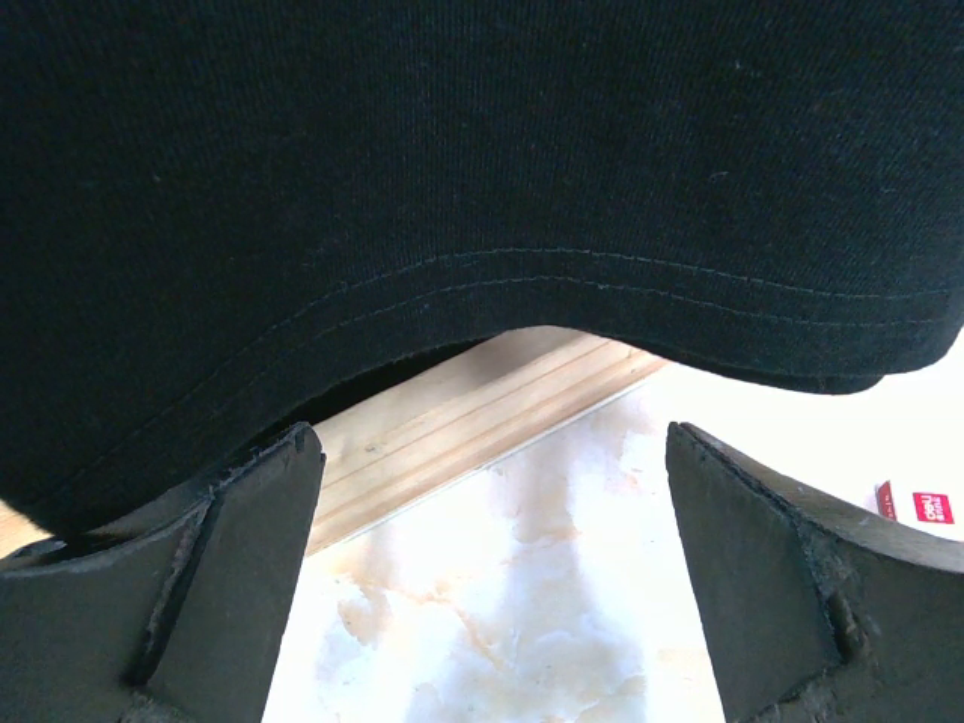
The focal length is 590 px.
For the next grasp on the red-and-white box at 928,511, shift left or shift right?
right

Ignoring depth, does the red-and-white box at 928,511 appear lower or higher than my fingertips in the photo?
lower

